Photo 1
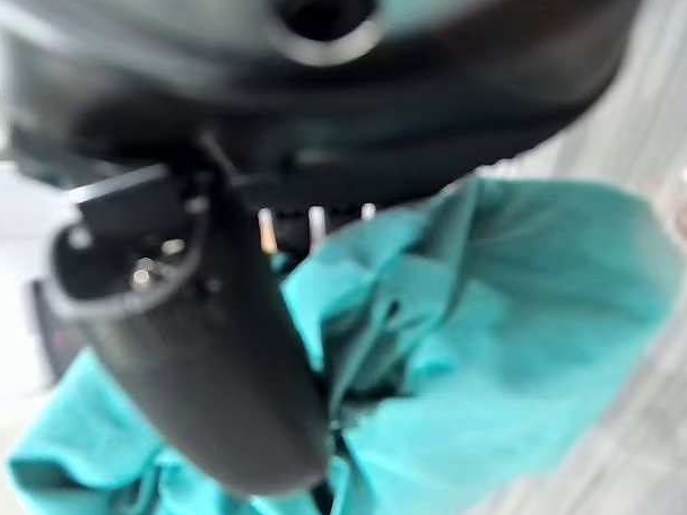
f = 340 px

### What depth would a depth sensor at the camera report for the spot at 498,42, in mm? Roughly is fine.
46 millimeters

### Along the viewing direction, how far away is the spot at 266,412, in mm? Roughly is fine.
73 millimeters

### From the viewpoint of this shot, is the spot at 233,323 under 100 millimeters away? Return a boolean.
true

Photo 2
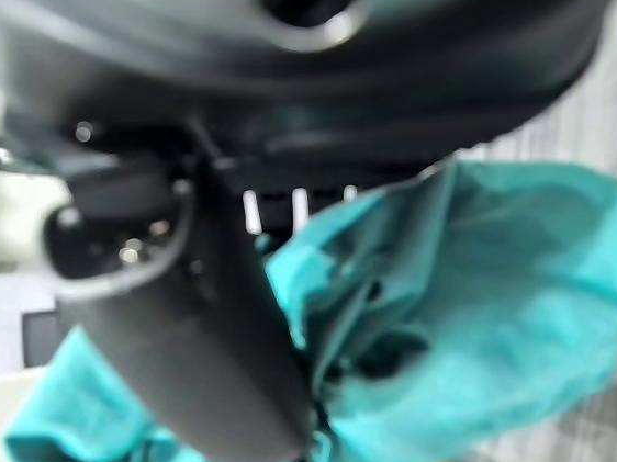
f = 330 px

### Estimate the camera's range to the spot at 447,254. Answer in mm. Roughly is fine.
99 millimeters

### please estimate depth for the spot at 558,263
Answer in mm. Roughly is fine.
92 millimeters

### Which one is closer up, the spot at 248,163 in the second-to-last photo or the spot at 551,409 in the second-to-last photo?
the spot at 248,163 in the second-to-last photo

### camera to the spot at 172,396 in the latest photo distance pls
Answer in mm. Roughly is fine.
72 millimeters

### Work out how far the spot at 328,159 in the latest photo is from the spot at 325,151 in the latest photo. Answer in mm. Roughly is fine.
3 millimeters

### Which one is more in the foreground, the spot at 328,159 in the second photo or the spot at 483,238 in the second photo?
the spot at 328,159 in the second photo

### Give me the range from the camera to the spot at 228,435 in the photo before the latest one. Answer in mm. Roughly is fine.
72 millimeters

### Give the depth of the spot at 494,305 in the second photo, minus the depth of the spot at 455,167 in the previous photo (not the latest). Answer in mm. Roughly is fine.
26 millimeters

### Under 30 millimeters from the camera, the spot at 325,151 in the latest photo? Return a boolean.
false

